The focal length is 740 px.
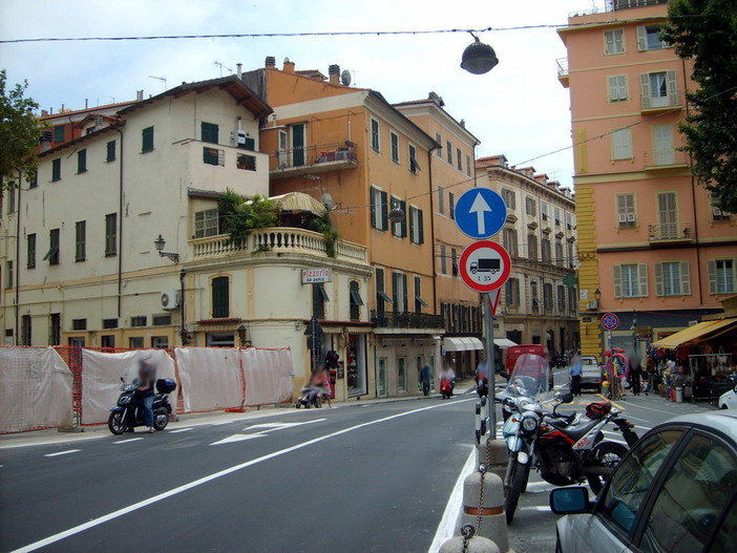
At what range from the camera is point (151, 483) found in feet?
30.6

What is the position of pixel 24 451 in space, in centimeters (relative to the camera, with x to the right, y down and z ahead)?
(-617, 315, 1331)

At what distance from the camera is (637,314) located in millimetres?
38750

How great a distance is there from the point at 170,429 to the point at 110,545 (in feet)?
37.5

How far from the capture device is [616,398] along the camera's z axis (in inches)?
1102

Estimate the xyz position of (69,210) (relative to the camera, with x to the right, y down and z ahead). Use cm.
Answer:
(-1508, -334, 3747)

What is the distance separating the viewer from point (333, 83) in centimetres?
3981

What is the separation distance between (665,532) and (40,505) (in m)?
7.27

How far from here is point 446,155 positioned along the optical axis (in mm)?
50281

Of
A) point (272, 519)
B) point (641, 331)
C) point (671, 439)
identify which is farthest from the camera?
point (641, 331)

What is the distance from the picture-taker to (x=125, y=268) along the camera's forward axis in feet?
112

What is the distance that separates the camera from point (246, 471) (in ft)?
33.1

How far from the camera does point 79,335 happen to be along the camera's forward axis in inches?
1419

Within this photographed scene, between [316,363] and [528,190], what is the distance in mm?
41418

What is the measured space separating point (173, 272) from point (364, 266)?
9.16 metres

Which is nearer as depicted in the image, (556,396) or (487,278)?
(487,278)

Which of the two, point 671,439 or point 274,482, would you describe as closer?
point 671,439

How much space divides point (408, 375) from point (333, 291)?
999 centimetres

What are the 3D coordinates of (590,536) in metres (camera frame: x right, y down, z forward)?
(1.03, 1.21, 3.45)

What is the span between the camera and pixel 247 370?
25672 mm

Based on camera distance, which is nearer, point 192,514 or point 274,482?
point 192,514

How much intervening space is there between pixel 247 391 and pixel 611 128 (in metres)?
25.7

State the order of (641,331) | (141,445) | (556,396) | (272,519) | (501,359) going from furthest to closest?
(501,359) → (641,331) → (141,445) → (556,396) → (272,519)
